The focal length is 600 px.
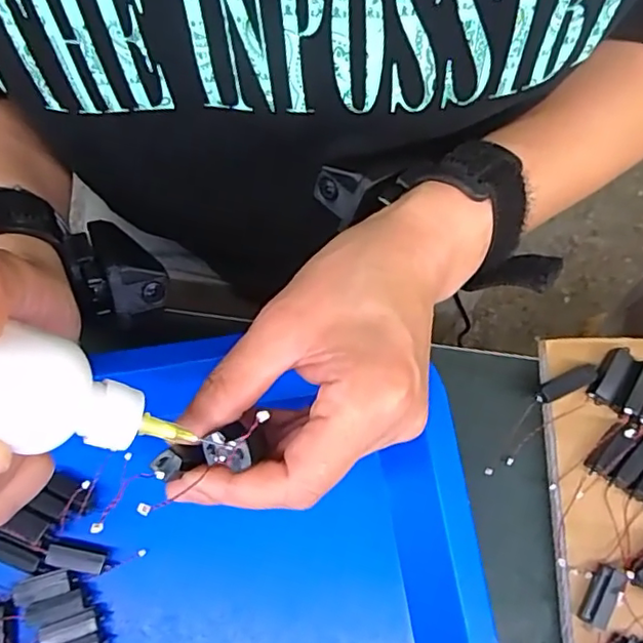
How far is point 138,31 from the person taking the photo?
241 millimetres

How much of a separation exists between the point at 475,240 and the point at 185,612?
0.22 m

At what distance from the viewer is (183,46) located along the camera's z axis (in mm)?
246

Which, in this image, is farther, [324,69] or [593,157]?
[593,157]

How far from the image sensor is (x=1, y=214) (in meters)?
0.26

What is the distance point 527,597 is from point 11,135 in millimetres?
347

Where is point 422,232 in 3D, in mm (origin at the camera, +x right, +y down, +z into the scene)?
(39, -34, 241)

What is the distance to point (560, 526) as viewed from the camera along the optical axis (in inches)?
11.46

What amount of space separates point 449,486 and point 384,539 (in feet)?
0.17

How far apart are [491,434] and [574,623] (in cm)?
9.7

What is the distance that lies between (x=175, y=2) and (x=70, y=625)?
0.27m

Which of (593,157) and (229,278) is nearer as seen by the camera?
(593,157)

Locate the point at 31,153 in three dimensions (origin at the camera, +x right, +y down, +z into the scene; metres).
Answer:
(-0.150, -0.085, 0.312)

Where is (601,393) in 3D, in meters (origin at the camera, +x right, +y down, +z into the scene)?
(0.139, 0.037, 0.303)

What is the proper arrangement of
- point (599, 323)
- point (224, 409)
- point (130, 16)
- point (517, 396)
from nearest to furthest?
point (224, 409) → point (130, 16) → point (517, 396) → point (599, 323)

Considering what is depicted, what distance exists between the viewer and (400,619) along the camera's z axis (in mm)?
277

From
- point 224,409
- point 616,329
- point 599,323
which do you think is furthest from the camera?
point 599,323

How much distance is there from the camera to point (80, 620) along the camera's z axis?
0.845ft

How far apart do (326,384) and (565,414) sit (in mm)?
160

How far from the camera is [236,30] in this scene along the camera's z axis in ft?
0.79

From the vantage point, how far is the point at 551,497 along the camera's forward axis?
30.1cm

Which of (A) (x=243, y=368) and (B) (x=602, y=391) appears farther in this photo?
(B) (x=602, y=391)

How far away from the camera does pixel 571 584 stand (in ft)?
0.92
